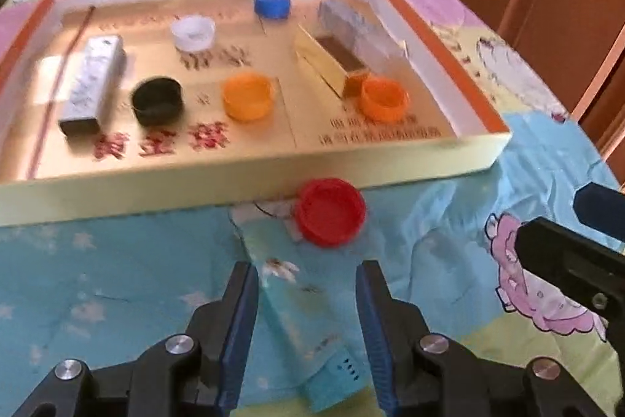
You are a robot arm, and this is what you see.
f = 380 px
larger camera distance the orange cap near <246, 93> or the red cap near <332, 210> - The orange cap.
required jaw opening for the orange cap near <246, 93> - 1 in.
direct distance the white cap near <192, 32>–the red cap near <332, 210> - 6 in.
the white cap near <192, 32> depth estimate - 9 in.
